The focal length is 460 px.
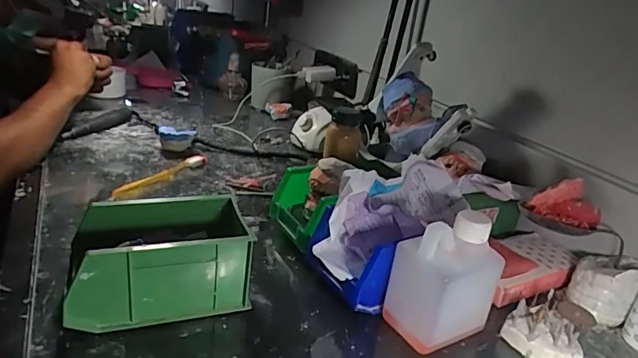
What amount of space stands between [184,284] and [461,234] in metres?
0.268

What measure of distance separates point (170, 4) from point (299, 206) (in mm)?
2417

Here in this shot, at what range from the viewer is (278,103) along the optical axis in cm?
110.5

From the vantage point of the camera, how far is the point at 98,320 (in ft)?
1.390

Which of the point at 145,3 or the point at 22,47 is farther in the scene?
the point at 145,3

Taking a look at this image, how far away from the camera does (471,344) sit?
47.6cm

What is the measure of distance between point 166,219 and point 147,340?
0.125m

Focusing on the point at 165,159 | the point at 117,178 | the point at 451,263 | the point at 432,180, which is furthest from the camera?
the point at 165,159

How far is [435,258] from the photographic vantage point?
424mm

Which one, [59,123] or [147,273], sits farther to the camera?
[59,123]

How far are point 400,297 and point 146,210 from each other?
276mm

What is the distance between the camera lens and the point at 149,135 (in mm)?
901

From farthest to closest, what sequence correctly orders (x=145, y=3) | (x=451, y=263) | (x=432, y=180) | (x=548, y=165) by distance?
(x=145, y=3) > (x=548, y=165) > (x=432, y=180) > (x=451, y=263)

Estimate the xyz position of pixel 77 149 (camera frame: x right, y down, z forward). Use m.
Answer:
(-0.420, -0.050, 0.807)

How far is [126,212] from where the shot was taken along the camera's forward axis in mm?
483

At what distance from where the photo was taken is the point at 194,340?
43.5 cm

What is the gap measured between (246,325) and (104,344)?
128 millimetres

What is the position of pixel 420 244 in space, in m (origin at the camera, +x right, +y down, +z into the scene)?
(0.095, 0.061, 0.436)

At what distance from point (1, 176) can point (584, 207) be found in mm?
770

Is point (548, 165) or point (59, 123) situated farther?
point (59, 123)

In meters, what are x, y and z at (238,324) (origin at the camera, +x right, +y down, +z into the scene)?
(-0.080, 0.145, 0.462)

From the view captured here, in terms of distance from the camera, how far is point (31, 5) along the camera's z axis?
839mm

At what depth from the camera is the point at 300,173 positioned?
60.0 cm
